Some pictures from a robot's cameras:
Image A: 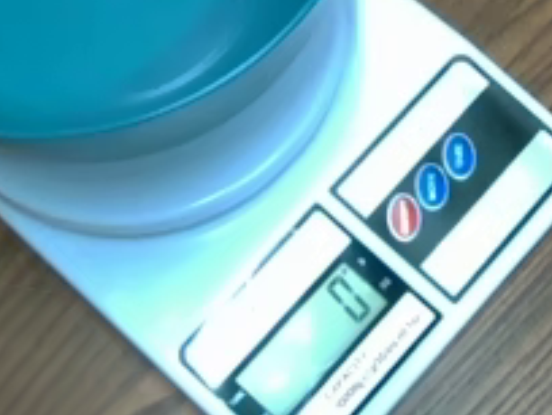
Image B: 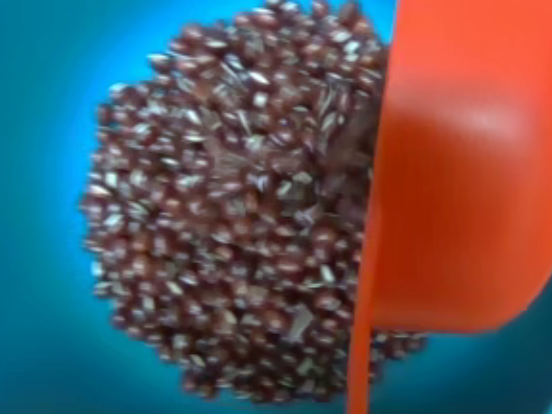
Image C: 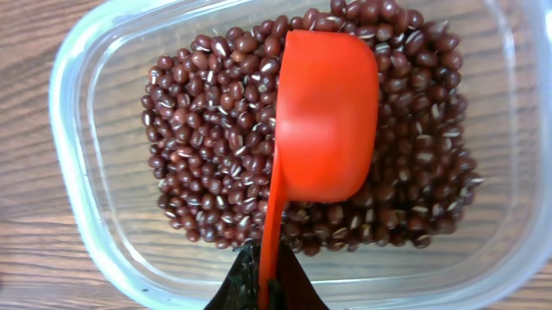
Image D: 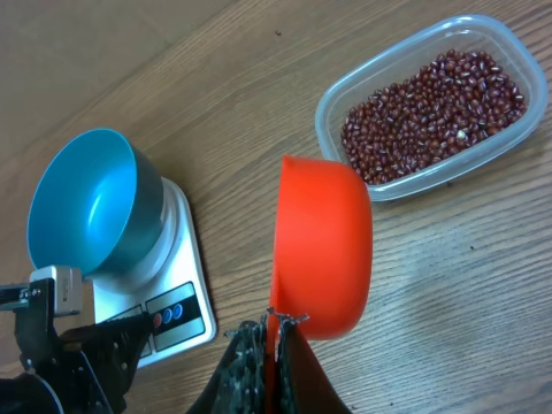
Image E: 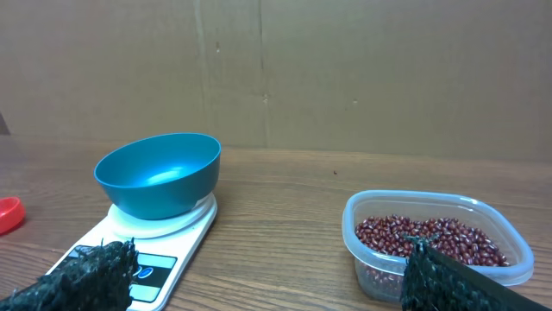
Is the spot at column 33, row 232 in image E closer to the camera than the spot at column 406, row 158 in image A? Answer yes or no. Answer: No.
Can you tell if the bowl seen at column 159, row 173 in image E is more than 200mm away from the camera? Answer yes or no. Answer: Yes.
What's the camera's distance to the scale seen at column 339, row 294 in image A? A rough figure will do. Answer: 282mm.
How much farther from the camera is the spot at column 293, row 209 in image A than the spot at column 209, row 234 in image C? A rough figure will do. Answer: 162mm.
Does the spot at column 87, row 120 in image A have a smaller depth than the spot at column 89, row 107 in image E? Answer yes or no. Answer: Yes.
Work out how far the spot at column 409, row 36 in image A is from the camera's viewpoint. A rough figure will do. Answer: 305mm.
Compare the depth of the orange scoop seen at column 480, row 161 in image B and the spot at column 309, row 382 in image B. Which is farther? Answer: The spot at column 309, row 382 in image B.
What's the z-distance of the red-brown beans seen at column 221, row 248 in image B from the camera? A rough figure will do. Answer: 187mm.
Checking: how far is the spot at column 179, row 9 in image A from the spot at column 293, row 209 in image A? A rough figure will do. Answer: 76mm.
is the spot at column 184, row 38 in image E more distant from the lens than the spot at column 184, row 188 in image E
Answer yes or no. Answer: Yes.
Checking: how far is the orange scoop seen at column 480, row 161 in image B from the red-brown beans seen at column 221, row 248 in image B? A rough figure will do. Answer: 108mm.
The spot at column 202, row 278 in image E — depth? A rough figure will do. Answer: 320mm.
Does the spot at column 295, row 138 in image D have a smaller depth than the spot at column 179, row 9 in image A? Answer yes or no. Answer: No.
